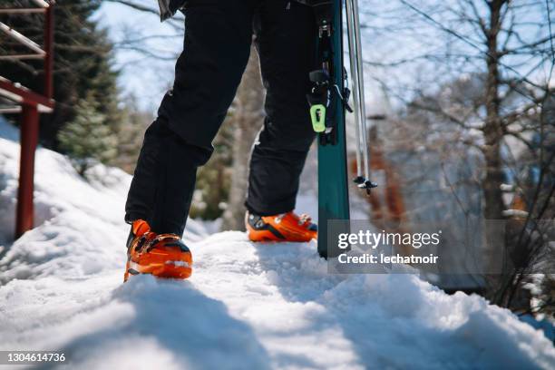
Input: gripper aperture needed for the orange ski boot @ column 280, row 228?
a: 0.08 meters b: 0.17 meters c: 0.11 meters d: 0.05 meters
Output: c: 0.11 meters
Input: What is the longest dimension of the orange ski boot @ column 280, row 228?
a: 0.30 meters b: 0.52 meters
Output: a: 0.30 meters
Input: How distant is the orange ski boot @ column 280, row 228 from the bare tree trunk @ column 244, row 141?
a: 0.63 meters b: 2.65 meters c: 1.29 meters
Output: b: 2.65 meters
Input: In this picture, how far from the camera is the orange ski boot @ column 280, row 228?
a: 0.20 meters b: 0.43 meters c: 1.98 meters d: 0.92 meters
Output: c: 1.98 meters
